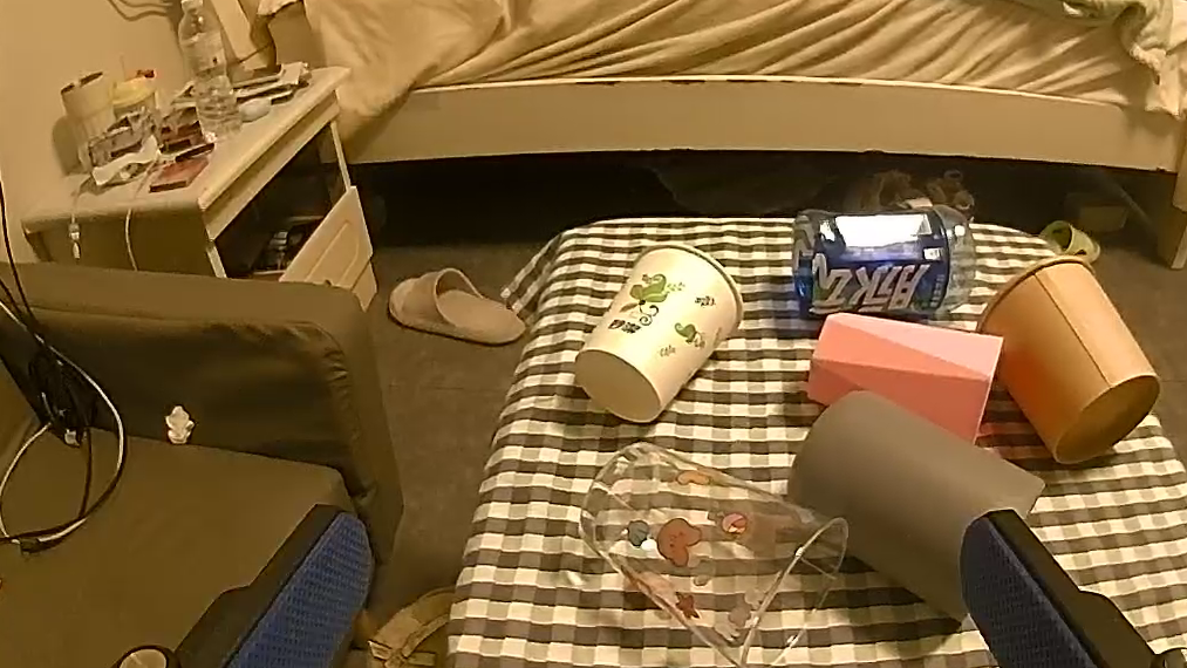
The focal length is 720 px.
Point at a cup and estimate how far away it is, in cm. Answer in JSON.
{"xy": [673, 313], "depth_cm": 37.7}
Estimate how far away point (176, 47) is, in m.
1.10
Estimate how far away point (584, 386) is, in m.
0.39
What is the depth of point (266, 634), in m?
0.08
